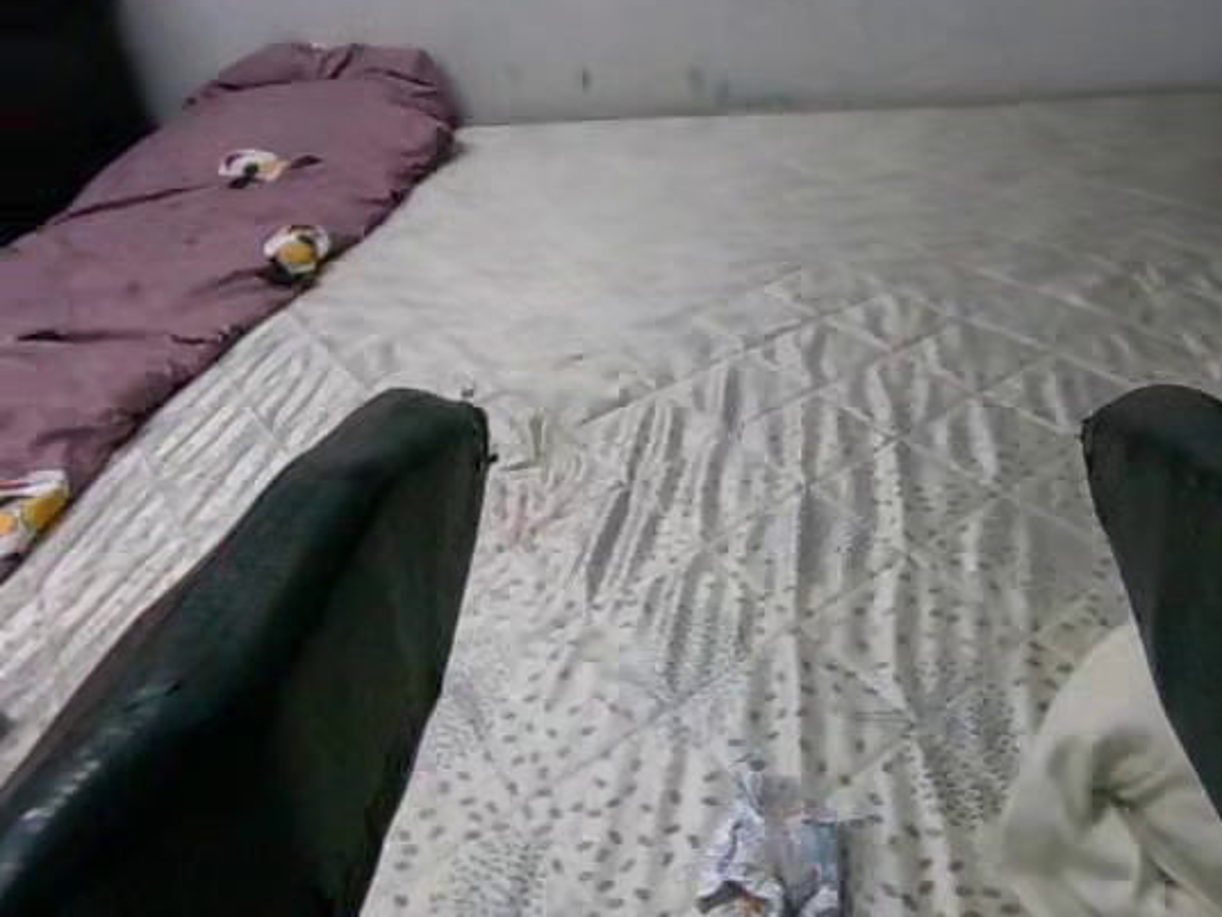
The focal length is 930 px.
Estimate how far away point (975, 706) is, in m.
0.52
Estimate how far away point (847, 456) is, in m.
0.71
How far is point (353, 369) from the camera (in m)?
0.89
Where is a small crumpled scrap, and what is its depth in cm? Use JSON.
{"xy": [774, 849], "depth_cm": 43.8}
